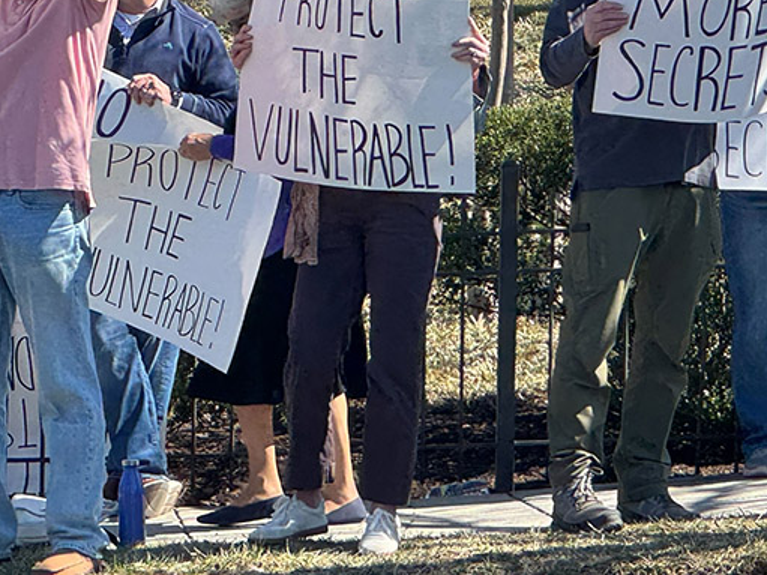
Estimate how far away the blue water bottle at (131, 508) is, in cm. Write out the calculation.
Opposite edges: (130, 459), (131, 546)
Physical size ≈ 26.6 cm
Size in the image = √((131 − 130)² + (546 − 459)²) = 87 px
Focal length ≈ 3740 px
Depth = focal length × physical size ÷ size in the image = 3740 × 26.6 ÷ 87 = 1143.5 cm
